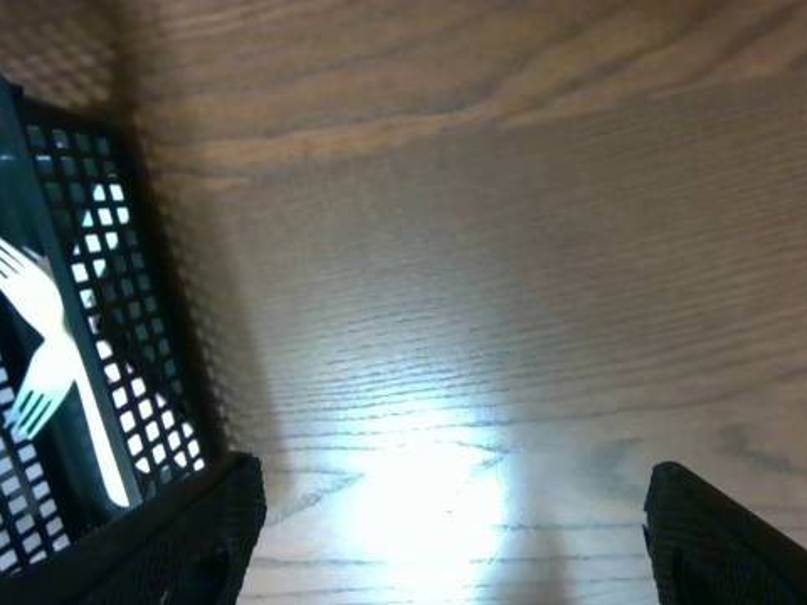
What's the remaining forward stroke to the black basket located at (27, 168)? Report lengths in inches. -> 6.0 inches
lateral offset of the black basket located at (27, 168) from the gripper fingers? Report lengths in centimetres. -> left: 17.6 centimetres
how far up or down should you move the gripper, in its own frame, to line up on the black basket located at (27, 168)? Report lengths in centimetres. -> up: 2.8 centimetres
